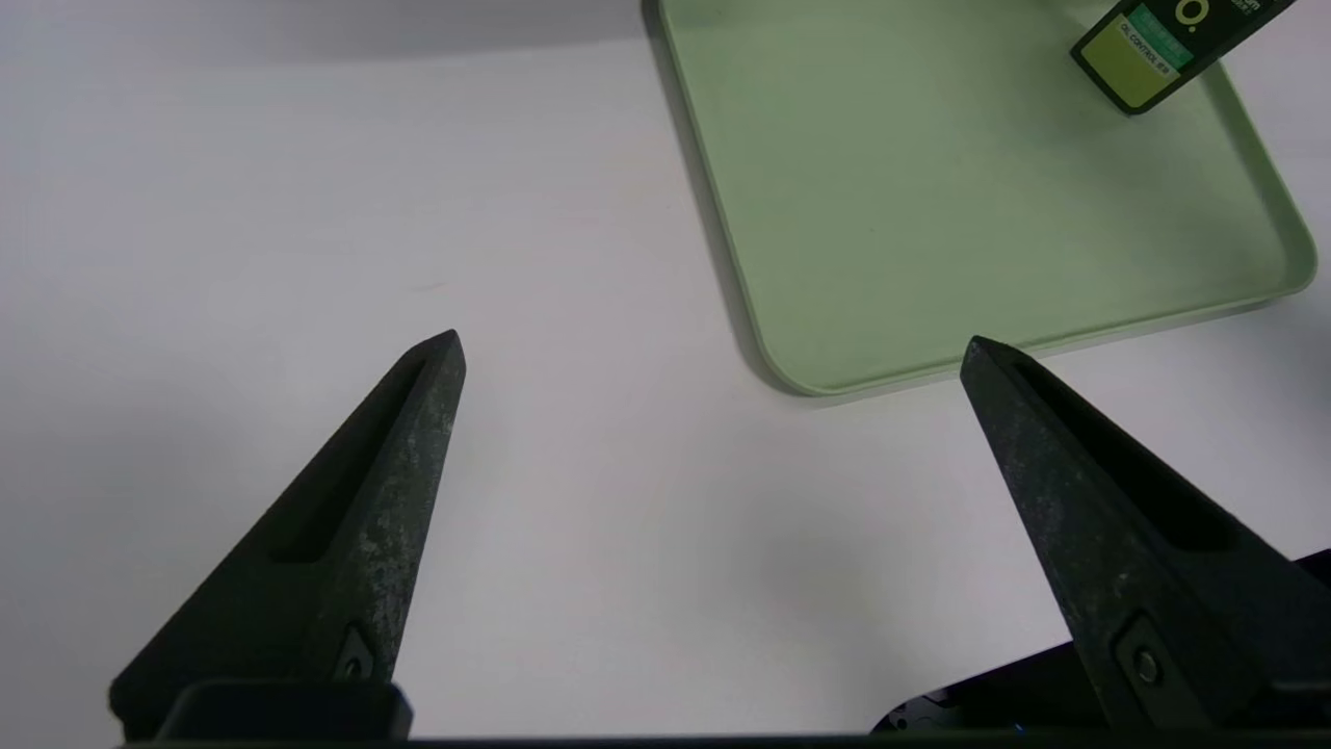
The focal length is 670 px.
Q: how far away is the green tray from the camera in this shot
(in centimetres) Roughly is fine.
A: That's 38 cm.
